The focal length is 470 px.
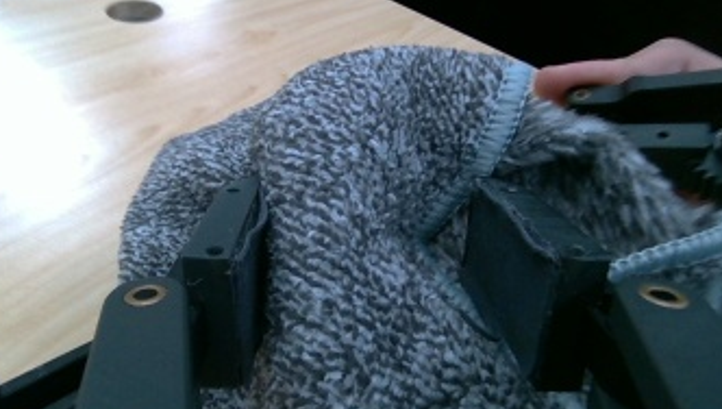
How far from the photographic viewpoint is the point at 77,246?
8.79 inches

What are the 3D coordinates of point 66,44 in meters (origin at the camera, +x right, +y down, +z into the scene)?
(-0.232, -0.127, 0.351)

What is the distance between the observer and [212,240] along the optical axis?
0.078m

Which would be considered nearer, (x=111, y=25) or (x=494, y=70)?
(x=494, y=70)

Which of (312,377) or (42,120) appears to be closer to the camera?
(312,377)

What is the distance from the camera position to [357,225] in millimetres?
91

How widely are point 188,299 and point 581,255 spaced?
6.1 cm

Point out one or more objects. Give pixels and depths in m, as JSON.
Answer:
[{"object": "cloth", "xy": [375, 229], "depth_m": 0.092}]

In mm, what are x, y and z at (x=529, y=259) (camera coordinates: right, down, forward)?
(28, 9, 82)

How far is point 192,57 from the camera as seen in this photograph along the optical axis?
0.370m

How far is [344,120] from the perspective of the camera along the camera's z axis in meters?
0.097

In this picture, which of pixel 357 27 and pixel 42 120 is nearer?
pixel 42 120

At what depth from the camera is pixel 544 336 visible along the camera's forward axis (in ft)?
0.256

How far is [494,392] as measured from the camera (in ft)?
0.282

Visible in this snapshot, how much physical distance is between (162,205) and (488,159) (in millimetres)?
77

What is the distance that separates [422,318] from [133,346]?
2.00 inches

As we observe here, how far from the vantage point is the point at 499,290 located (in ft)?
0.301
